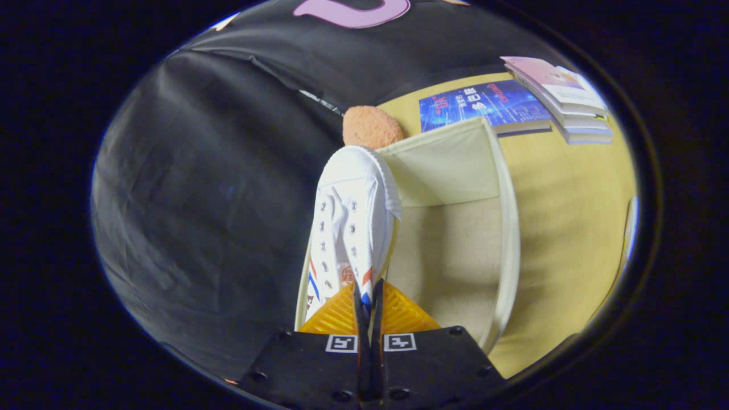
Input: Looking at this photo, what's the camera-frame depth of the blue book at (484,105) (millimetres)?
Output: Close to 241 millimetres.
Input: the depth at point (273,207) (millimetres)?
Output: Somewhere near 507 millimetres.
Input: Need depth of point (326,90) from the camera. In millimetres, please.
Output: Close to 552 millimetres.
